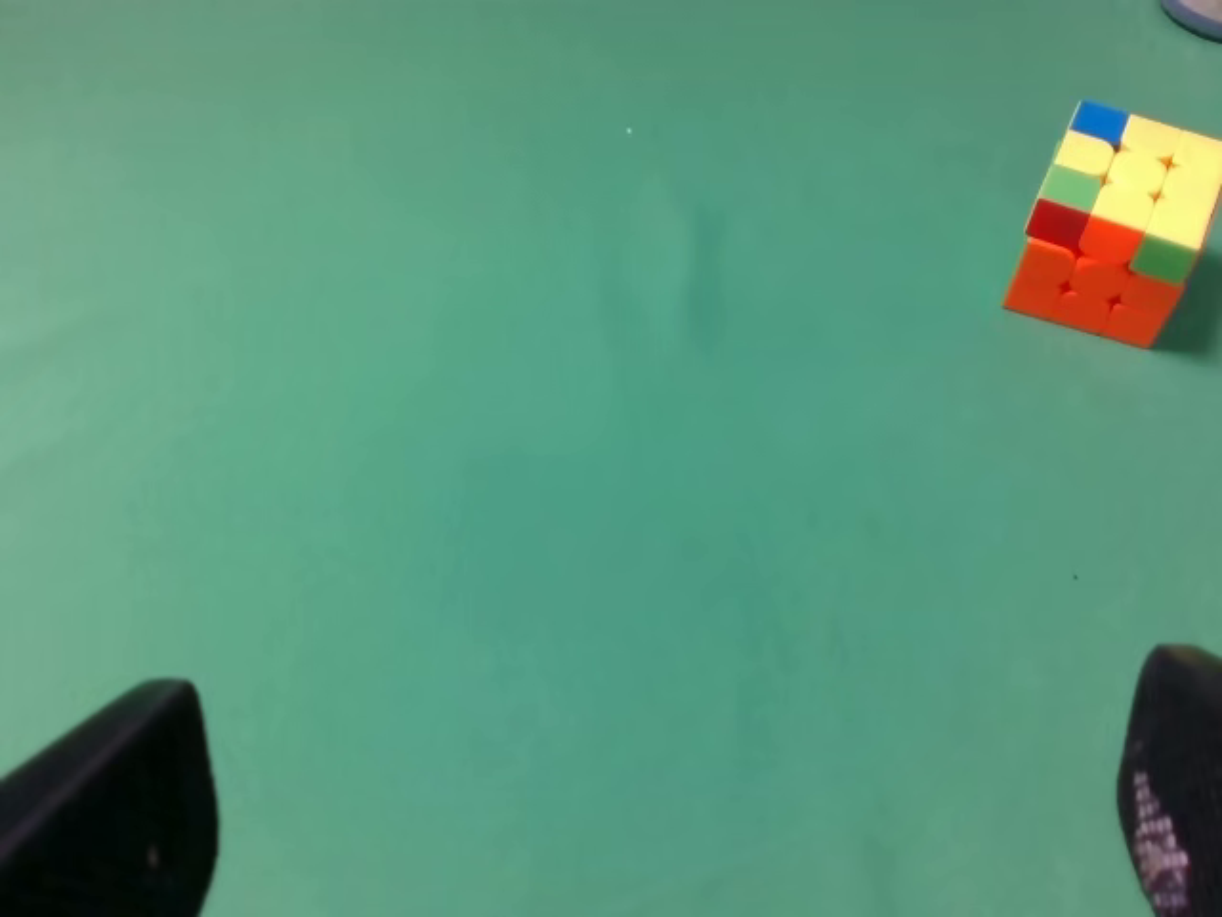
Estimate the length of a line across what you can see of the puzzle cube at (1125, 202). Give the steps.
True size: about 7.3 cm
Edges: (1086, 331), (1150, 121)
Size in pixels = sqrt((1150 - 1086)^2 + (331 - 121)^2) = 220 px
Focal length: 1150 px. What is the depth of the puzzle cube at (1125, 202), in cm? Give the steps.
Depth = focal length * true size / size in pixels = 1150 * 7.3 / 220 = 38.2 cm
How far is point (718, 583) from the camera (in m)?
0.387
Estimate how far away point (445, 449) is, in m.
0.413
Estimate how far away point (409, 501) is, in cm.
40.5
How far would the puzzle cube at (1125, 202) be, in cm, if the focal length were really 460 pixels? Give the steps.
Depth = focal length * true size / size in pixels = 460 * 7.3 / 220 = 15.3 cm
